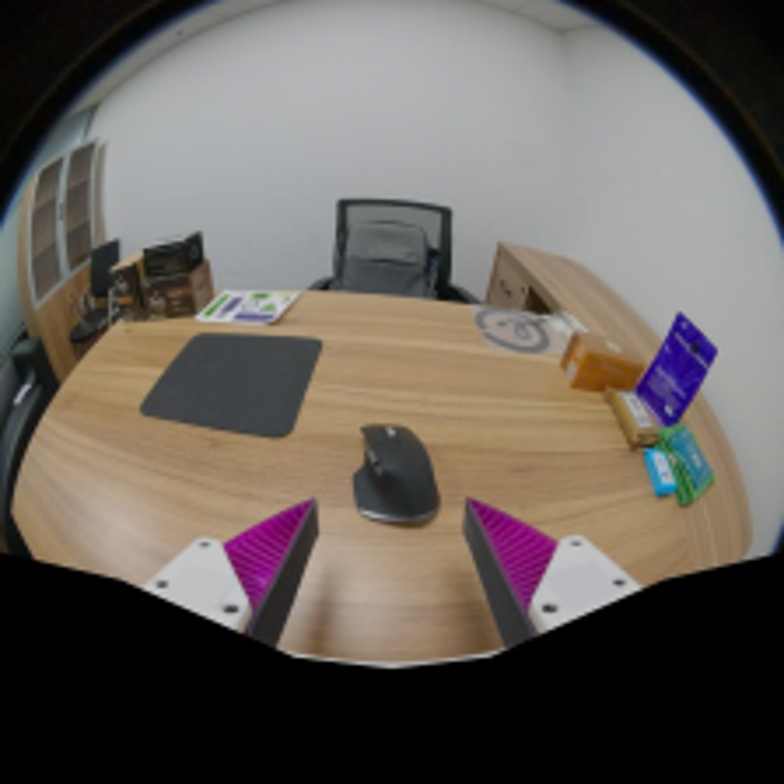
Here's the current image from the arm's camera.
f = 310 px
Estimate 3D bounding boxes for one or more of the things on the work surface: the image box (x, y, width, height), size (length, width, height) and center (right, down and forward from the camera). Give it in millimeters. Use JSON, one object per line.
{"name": "black computer mouse", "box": [354, 424, 87, 101], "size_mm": [106, 74, 43], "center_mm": [-2, 78, 294]}

